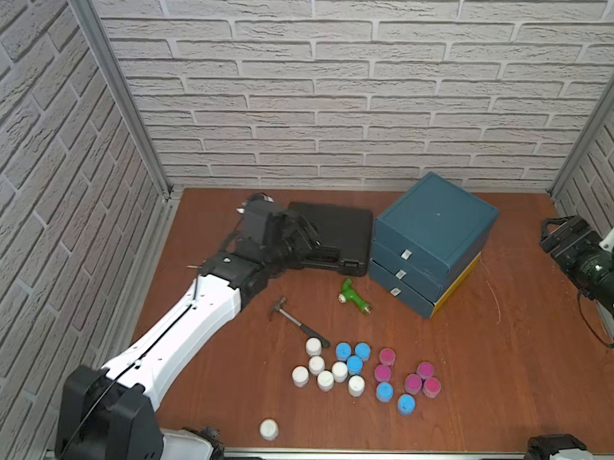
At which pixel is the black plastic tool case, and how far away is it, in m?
(312, 235), 0.749 m
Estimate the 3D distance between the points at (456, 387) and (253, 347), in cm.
45.2
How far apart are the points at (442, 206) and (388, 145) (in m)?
0.316
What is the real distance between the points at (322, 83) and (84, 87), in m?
0.525
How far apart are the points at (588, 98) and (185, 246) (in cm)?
111.5
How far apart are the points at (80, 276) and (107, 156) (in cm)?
28.8
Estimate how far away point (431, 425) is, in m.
0.826
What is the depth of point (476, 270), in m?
1.047
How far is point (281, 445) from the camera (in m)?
0.801
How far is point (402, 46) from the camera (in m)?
0.930
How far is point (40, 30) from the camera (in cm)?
74.3
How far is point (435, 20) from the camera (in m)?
0.883
